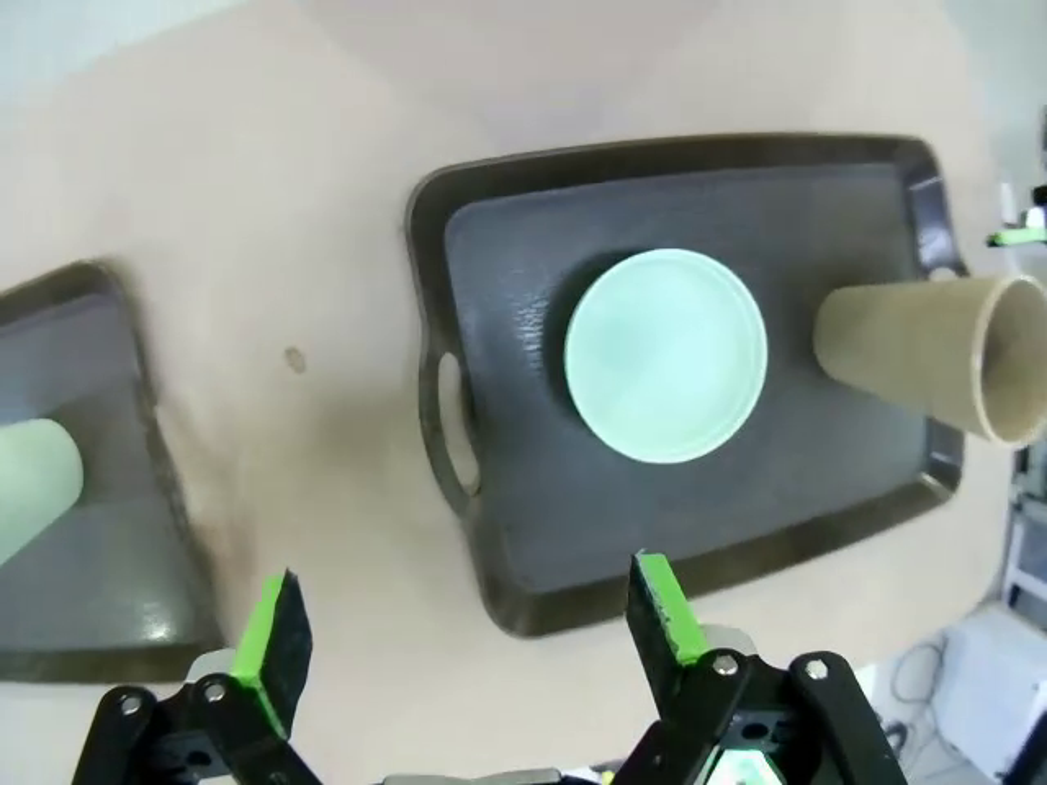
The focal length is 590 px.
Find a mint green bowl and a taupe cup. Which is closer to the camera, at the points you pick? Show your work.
Mint green bowl: pixel (666, 354), depth ≈ 30.9 cm
Taupe cup: pixel (925, 350), depth ≈ 24.8 cm
Depths: 24.8 < 30.9
Answer: taupe cup
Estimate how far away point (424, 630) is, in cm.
37.8
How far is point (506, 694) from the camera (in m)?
0.395
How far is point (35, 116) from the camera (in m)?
0.282
